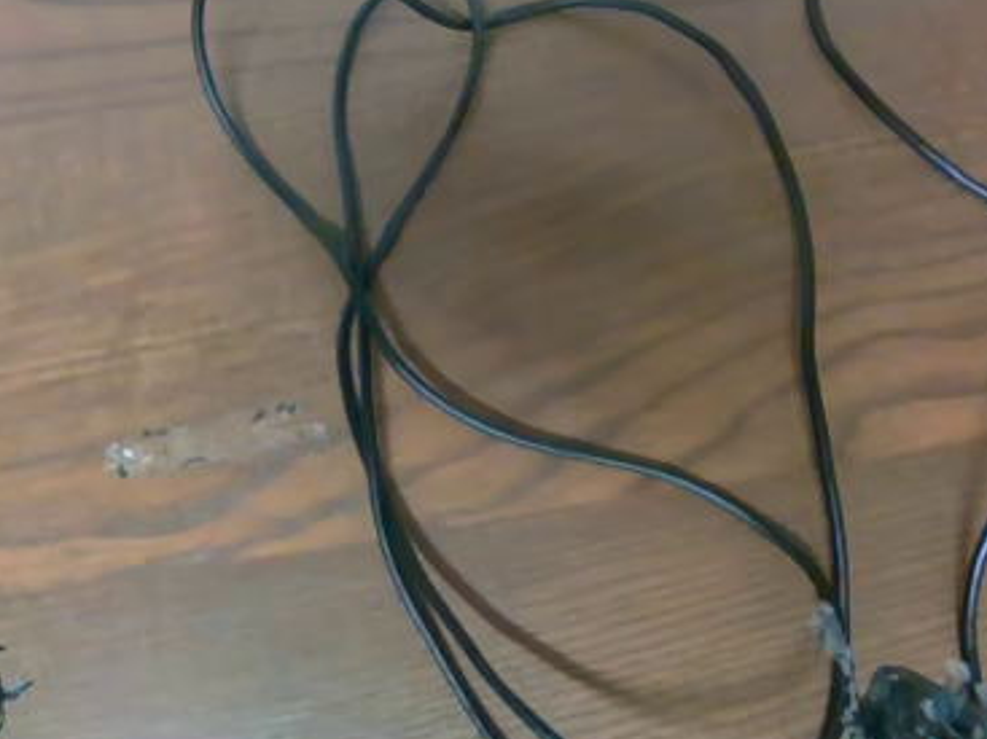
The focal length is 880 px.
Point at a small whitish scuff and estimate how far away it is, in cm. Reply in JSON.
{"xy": [216, 447], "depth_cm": 32.2}
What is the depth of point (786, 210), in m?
0.332
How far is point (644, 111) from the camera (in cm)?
34.4
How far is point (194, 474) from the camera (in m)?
0.320
